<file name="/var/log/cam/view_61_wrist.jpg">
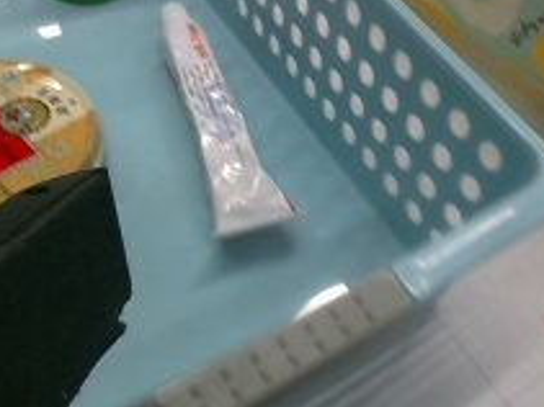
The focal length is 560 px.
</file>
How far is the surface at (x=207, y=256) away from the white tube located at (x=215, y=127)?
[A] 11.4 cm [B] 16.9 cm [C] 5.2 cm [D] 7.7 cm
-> [C] 5.2 cm
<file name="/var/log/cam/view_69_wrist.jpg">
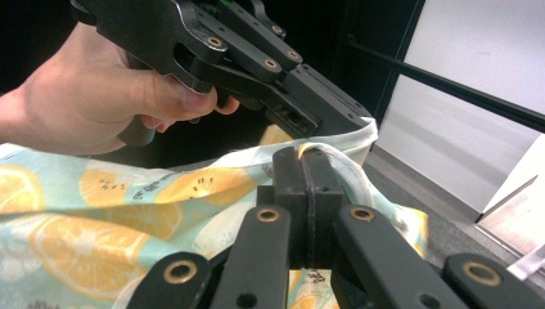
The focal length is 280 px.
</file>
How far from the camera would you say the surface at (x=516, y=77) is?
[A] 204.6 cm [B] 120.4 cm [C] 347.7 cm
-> [B] 120.4 cm
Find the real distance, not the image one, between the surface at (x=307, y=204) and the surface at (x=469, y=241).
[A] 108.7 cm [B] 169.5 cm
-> [B] 169.5 cm
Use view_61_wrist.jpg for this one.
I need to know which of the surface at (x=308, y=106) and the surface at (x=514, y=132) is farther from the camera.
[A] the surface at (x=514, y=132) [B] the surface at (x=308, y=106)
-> [B] the surface at (x=308, y=106)
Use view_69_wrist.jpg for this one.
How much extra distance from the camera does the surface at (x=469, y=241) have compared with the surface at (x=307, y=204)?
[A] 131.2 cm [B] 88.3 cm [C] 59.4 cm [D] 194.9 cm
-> [A] 131.2 cm
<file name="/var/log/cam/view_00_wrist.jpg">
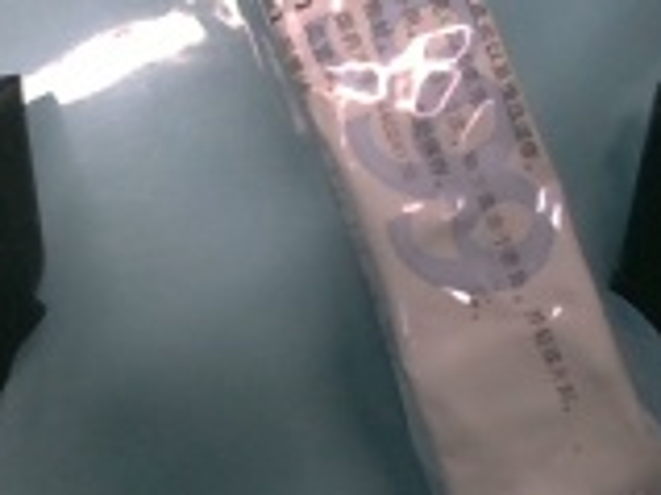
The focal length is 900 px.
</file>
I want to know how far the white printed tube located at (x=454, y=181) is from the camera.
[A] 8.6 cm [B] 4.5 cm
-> [A] 8.6 cm
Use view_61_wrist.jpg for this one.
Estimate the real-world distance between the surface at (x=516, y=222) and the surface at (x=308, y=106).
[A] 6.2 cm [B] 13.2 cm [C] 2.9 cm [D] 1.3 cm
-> [B] 13.2 cm
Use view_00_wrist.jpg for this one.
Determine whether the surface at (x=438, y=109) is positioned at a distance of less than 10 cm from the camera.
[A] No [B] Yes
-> [B] Yes
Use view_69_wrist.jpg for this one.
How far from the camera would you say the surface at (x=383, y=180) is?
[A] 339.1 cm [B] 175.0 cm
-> [B] 175.0 cm
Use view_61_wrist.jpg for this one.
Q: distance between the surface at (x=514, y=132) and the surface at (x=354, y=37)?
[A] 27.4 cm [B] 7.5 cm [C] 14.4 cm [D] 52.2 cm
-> [B] 7.5 cm
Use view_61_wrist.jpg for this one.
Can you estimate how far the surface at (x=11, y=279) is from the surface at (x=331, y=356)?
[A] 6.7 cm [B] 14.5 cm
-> [A] 6.7 cm
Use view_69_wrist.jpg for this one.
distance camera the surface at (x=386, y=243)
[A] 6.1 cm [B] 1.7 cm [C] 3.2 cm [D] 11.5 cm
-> [A] 6.1 cm
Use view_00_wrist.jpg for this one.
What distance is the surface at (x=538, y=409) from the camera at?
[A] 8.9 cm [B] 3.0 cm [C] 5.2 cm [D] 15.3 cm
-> [A] 8.9 cm
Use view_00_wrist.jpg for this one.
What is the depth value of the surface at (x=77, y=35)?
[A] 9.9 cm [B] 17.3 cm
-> [A] 9.9 cm
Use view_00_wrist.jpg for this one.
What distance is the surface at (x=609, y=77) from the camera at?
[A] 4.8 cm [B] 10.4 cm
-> [B] 10.4 cm
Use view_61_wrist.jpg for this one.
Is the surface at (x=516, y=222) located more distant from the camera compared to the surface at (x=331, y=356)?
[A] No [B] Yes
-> [B] Yes
